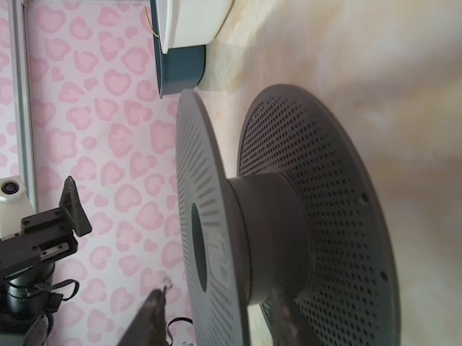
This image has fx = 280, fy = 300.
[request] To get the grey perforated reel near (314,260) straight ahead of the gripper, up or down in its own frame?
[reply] Down
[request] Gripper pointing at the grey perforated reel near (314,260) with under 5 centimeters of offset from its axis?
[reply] No
